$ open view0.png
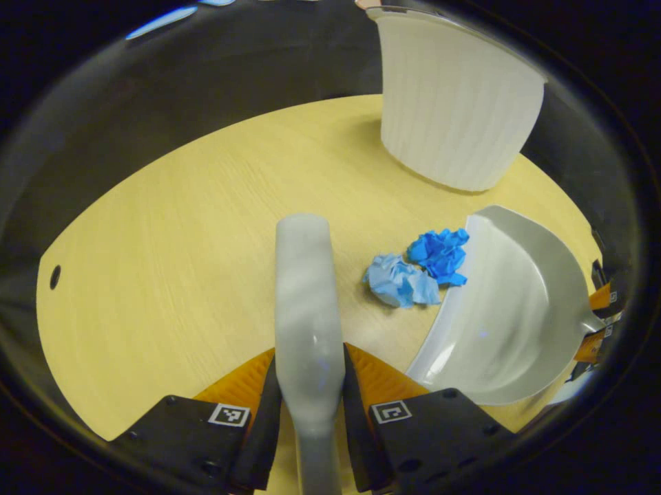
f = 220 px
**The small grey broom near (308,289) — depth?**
Close to 12.4 cm.

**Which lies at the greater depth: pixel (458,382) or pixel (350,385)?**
That would be pixel (458,382).

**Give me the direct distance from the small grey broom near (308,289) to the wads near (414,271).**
About 9.3 cm.

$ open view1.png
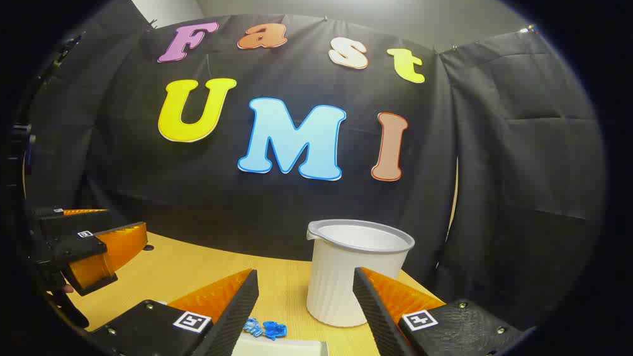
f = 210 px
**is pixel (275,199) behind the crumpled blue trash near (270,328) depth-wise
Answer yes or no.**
yes

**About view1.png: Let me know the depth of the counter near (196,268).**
It's 45.8 cm away.

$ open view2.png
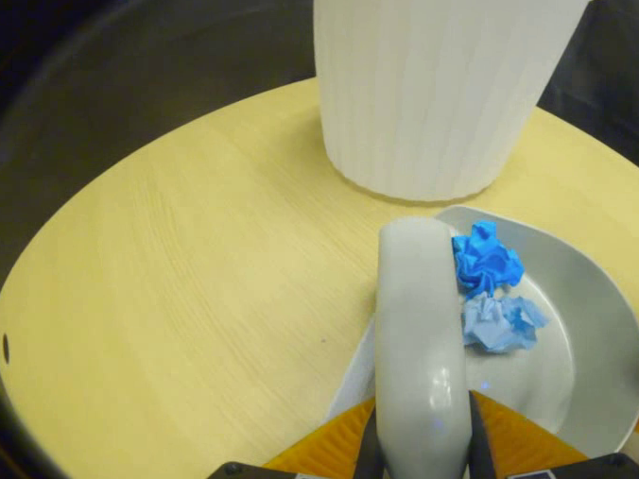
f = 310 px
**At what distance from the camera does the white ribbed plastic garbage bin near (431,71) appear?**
Approximately 13.8 cm.

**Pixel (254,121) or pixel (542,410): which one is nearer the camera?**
pixel (542,410)

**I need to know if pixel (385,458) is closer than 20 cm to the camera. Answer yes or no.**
yes

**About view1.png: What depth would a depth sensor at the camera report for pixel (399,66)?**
Approximately 78.4 cm.

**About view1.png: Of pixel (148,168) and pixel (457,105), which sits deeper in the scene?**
The farther one is pixel (457,105).

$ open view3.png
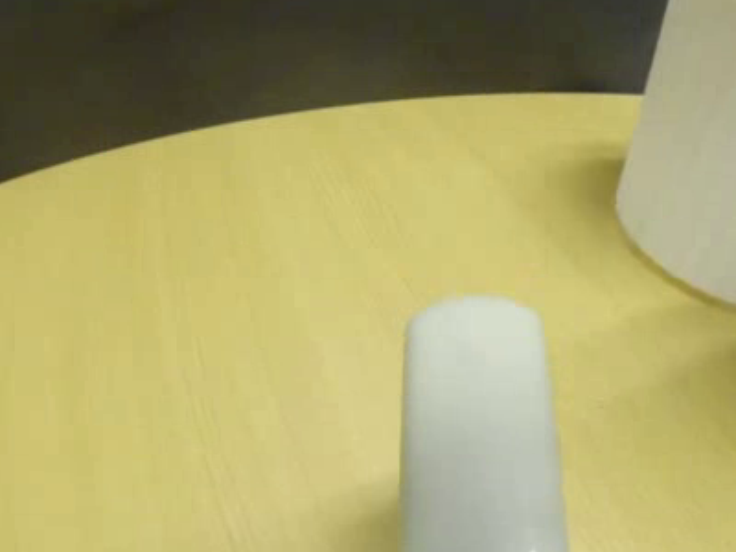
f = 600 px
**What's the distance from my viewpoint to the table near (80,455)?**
Maybe 27.9 cm.

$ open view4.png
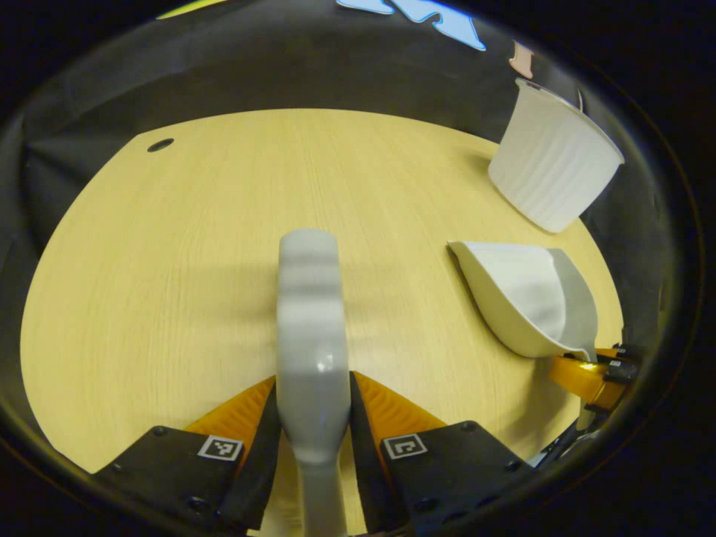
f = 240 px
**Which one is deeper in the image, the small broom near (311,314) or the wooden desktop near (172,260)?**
The wooden desktop is further away.

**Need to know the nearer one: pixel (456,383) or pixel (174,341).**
I'd say pixel (174,341).

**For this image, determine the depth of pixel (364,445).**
I'd estimate 7.2 cm.

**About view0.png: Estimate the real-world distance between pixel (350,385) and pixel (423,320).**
roughly 9.8 cm

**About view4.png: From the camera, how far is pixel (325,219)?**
Estimated at 23.9 cm.

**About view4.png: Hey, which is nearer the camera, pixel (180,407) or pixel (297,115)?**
Pixel (180,407) is in front.

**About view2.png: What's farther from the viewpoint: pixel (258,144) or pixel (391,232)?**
Probably pixel (258,144).

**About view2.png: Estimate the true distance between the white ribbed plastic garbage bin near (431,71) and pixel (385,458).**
Somewhere around 21.7 cm.

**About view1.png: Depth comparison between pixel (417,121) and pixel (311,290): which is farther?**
That would be pixel (417,121).

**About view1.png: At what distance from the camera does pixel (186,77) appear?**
61.2 cm or so.

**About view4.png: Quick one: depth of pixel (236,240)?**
Somewhere near 20.6 cm.

